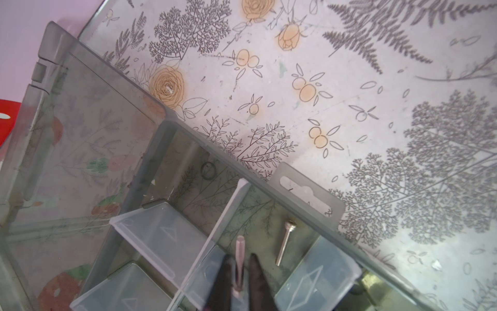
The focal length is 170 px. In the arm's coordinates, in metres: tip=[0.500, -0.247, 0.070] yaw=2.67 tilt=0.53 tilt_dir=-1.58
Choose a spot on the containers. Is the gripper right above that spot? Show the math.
Containers: pixel (258, 216)
Spot straight below the gripper: (243, 260)
Gap right in the image ≈ -0.001 m
Gap up in the image ≈ 0.008 m
Image right, in the arm's axes = (cos(yaw), sin(yaw)) = (cos(2.67), sin(2.67)) = (-0.891, 0.454)
Image up, in the arm's axes = (-sin(yaw), cos(yaw)) = (-0.454, -0.891)
Move = gap right × image right + gap up × image up = -0.001 × (-0.891, 0.454) + 0.008 × (-0.454, -0.891) = (-0.003, -0.008) m
Goal = tip + move = (0.500, -0.247) + (-0.003, -0.008) = (0.497, -0.255) m
Length of the move = √((-0.003)² + (-0.008)²) = 0.009 m
Lined up (within 0.02 m)? 0.009 < 0.02, so yes
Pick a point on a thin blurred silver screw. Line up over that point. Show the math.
Thin blurred silver screw: pixel (240, 247)
Spot straight below the gripper: (243, 260)
Gap right in the image ≈ -0.002 m
Gap up in the image ≈ 0.006 m
Image right, in the arm's axes = (cos(yaw), sin(yaw)) = (cos(2.67), sin(2.67)) = (-0.891, 0.454)
Image up, in the arm's axes = (-sin(yaw), cos(yaw)) = (-0.454, -0.891)
Move = gap right × image right + gap up × image up = -0.002 × (-0.891, 0.454) + 0.006 × (-0.454, -0.891) = (-0.001, -0.006) m
Goal = tip + move = (0.500, -0.247) + (-0.001, -0.006) = (0.499, -0.253) m
Length of the move = √((-0.001)² + (-0.006)²) = 0.006 m
Already lined up (within 0.02 m)? 0.006 < 0.02, so yes
